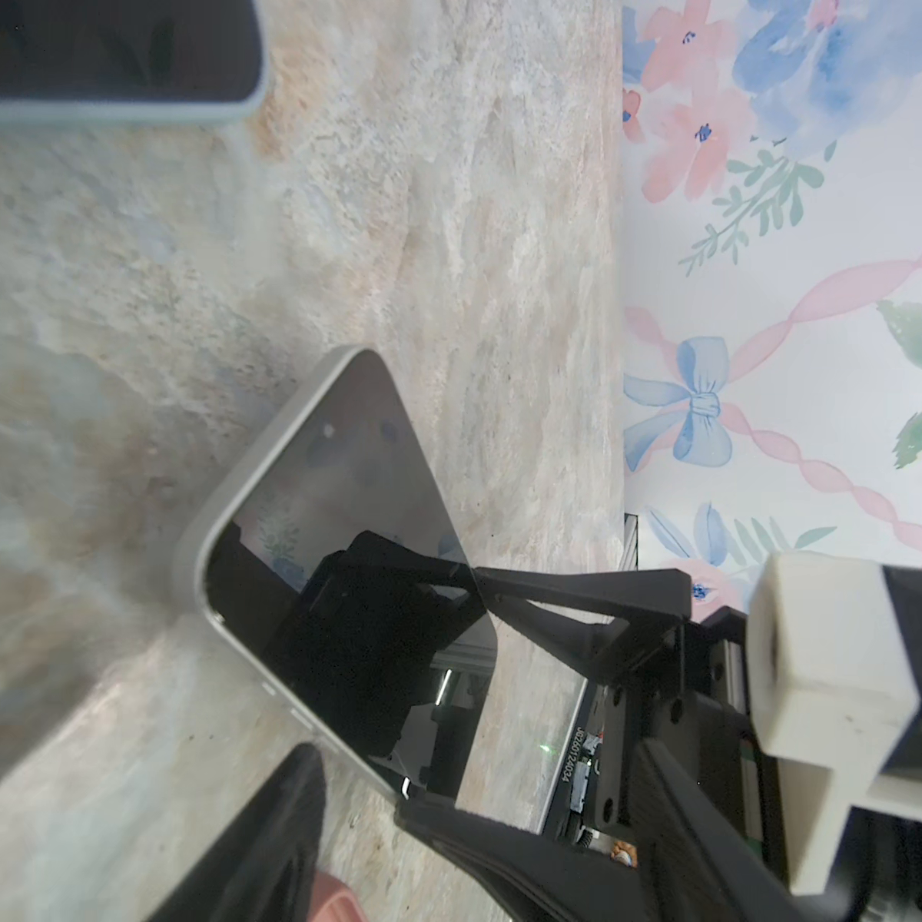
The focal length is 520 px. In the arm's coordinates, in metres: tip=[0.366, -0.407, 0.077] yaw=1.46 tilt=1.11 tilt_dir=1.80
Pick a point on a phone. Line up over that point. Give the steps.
Phone: at (376, 655)
Going straight down, the gripper lands at: (311, 710)
Offset right in the image ~ 0.024 m
Offset up in the image ~ 0.000 m
Image right, in the arm's axes = (cos(yaw), sin(yaw)) = (cos(1.46), sin(1.46)) = (0.111, 0.994)
Image up, in the arm's axes = (-sin(yaw), cos(yaw)) = (-0.994, 0.111)
Move = offset right * image right + offset up * image up = 0.024 * (0.111, 0.994) + 0.000 * (-0.994, 0.111) = (0.003, 0.024) m
New position = tip + move = (0.366, -0.407) + (0.003, 0.024) = (0.369, -0.383) m
Distance to move = sqrt(0.003**2 + 0.024**2) = 0.024 m
Lined up to begin with (within 0.02 m)? 0.024 >= 0.02, so no
